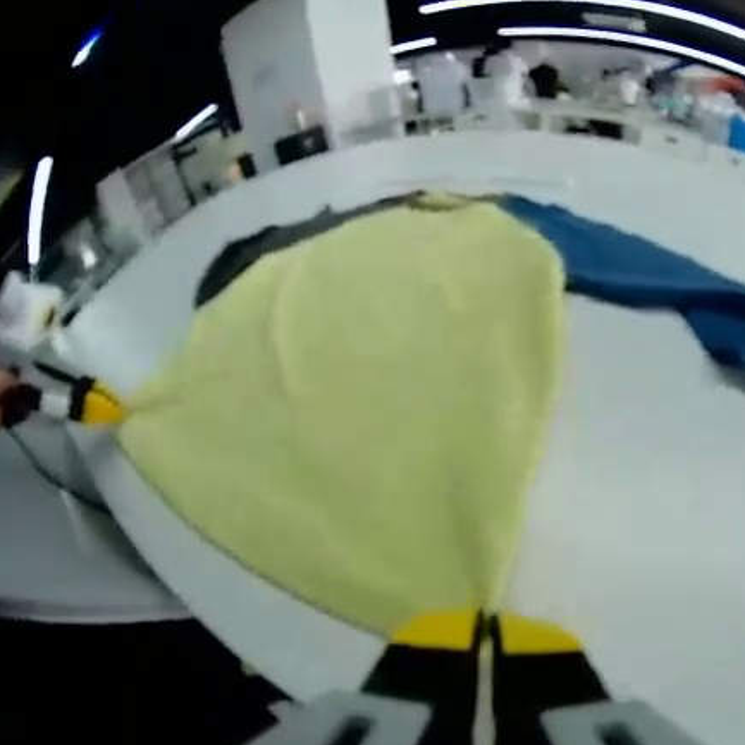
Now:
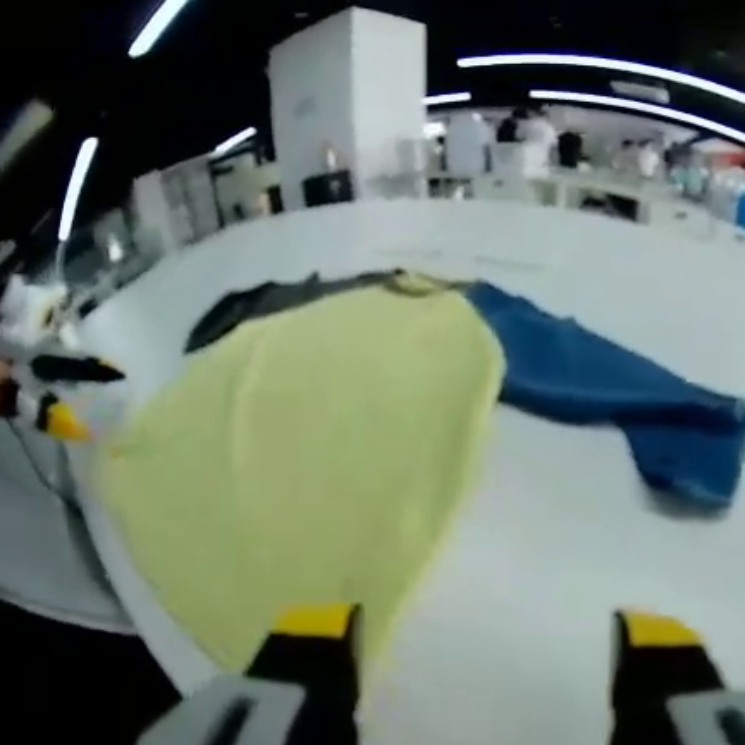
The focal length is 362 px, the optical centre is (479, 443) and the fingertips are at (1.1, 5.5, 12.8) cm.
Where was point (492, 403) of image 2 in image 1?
[561, 294]
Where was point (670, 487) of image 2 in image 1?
[738, 363]
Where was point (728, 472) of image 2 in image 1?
out of view
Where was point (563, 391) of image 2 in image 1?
[624, 279]
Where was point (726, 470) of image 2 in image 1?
out of view
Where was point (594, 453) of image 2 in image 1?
[661, 334]
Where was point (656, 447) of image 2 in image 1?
[717, 329]
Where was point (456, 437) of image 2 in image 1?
[534, 326]
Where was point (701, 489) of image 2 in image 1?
out of view
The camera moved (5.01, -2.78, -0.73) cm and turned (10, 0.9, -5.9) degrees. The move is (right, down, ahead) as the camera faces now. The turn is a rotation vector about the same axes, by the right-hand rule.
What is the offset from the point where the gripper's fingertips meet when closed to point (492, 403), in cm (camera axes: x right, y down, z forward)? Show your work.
Same point in image 1: (561, 294)
Lens distortion: too large to triangulate
Estimated depth ≈ 24.5 cm
Right of the camera = (x - centre x) × depth / focal length = (492 - 479) × 24.5 / 362 = 0.9 cm
Down from the camera = (y - centre y) × depth / focal length = (403 - 443) × 24.5 / 362 = -2.7 cm
From the fingertips = (right, down, depth) - fingertips = (0.9, -2.7, 24.5) - (1.1, 5.5, 12.8) = (-0.2, -8.2, 11.7) cm
Between the fingers? no
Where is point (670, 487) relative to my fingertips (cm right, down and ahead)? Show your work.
Same point in image 1: (738, 363)
Lens distortion: too large to triangulate
Estimated depth ≈ 19.2 cm
Right of the camera ≈ 11.3 cm
Down from the camera ≈ 2.6 cm
From the fingertips = (right, down, depth) - fingertips = (11.3, 2.6, 19.2) - (1.1, 5.5, 12.8) = (10.2, -2.9, 6.4) cm
Between the fingers? no
